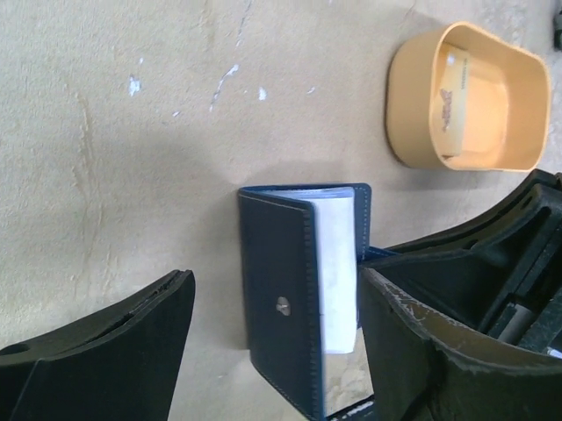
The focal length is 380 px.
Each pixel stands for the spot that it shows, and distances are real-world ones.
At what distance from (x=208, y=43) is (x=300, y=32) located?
0.205 feet

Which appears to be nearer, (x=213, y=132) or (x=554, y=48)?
(x=213, y=132)

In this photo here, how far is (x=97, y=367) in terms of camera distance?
7.6cm

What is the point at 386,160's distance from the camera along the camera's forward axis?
287mm

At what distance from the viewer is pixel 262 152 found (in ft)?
0.737

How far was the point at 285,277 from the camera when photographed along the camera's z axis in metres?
0.184

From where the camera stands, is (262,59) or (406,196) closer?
(262,59)

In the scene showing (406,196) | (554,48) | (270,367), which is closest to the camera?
(270,367)

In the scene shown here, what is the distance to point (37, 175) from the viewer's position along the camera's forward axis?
16.3cm

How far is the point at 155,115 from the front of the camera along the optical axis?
0.188 m

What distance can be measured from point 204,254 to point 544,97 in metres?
0.342

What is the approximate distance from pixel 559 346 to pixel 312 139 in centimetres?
17.3

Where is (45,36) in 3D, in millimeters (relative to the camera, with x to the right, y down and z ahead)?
(-98, -72, 159)

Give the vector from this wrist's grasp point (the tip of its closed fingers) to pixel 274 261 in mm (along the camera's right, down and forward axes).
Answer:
(-1, -1, 42)

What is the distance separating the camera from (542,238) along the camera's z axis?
6.37 inches

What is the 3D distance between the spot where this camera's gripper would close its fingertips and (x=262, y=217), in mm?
55

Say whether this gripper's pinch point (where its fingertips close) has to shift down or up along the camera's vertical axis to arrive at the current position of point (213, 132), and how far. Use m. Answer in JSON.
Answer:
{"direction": "up", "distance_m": 0.068}

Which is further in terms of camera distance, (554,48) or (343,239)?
(554,48)

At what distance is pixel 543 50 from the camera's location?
0.419 meters

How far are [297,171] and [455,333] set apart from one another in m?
0.169

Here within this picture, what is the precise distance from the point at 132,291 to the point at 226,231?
0.191 feet

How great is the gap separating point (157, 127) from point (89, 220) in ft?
0.180

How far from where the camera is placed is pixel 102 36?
0.171 metres

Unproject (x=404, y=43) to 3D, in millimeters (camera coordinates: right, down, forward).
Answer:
(90, -122, 272)

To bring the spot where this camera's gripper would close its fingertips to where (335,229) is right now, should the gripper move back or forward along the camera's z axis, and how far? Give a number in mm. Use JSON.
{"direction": "forward", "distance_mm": 63}

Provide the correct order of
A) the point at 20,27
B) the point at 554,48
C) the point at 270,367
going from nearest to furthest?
the point at 20,27 < the point at 270,367 < the point at 554,48

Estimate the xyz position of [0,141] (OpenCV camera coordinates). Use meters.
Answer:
(-0.113, -0.028, 0.155)
